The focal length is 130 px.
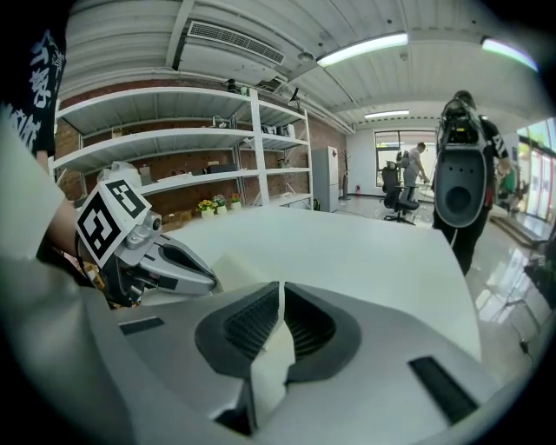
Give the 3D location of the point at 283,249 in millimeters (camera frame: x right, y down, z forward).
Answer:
(11, 67, 300)

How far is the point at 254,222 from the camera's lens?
495 mm

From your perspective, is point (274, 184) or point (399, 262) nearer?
point (399, 262)

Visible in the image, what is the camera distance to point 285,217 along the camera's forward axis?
0.52 meters

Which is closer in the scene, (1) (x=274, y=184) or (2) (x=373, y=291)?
(2) (x=373, y=291)

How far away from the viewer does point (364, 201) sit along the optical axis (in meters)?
3.93

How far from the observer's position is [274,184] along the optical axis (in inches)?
95.78

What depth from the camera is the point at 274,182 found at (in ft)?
7.90

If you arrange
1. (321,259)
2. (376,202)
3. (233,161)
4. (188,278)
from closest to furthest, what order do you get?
(188,278) < (321,259) < (233,161) < (376,202)

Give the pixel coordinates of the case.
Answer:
(234, 267)

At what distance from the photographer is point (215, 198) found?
140.0cm

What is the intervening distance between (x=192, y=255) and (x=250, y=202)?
197.7 cm

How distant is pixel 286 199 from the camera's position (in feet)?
6.08

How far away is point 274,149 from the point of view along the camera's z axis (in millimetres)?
2150

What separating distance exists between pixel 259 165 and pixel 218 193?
0.76 meters

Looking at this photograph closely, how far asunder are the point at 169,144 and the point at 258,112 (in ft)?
3.31

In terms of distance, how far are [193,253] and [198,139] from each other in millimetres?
1402

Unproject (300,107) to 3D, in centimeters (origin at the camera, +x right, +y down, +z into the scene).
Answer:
(46.3, -248.3, 236.0)
